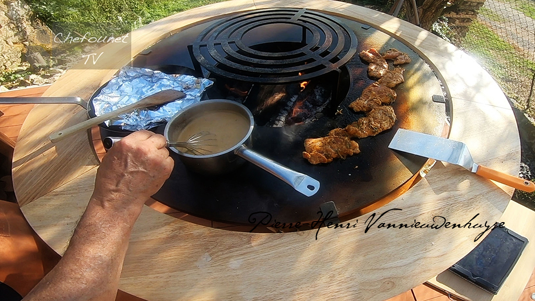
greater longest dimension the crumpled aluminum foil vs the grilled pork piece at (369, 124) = The crumpled aluminum foil.
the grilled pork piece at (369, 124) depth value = 71.5 centimetres.
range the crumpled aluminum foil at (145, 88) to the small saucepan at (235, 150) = 34.1 centimetres.
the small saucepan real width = 13.7 centimetres.
